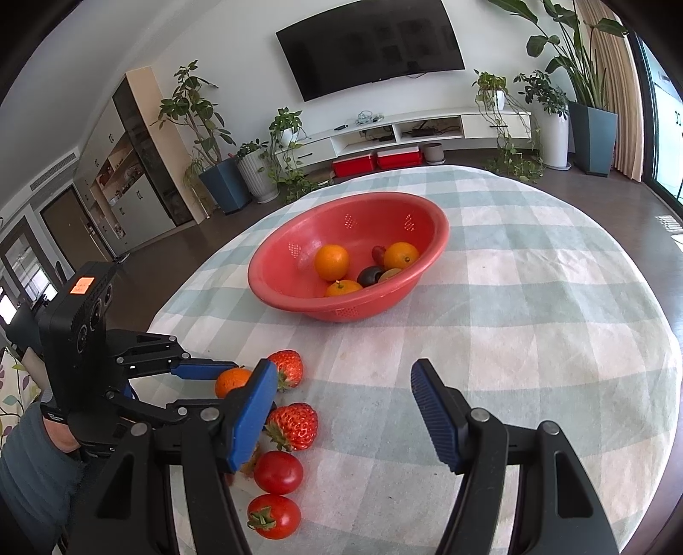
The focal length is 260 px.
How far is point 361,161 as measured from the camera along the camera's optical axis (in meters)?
1.935

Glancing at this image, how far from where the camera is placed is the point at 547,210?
264mm

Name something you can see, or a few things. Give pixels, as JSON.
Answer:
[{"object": "red colander bowl", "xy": [278, 290]}, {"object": "tangerine", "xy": [231, 381]}]

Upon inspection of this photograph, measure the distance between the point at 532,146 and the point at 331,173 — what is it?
5.530 ft

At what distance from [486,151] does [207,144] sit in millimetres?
2505

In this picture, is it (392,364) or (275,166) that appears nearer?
(392,364)

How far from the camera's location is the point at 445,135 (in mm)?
1531

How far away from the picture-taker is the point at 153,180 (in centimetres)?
246.2

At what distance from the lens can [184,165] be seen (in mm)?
2419

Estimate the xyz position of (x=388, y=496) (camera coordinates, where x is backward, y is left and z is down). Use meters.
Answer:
(-0.122, -0.028, 0.120)

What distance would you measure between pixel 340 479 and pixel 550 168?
2182 millimetres

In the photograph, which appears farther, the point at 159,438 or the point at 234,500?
the point at 234,500

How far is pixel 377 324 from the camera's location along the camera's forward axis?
224 mm

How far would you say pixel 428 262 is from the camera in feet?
0.576

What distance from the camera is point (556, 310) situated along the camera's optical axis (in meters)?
0.166

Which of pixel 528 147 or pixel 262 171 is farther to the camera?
pixel 262 171

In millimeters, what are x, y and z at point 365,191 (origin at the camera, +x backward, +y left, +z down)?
(-457, -43, -195)

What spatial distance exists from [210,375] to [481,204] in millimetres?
387
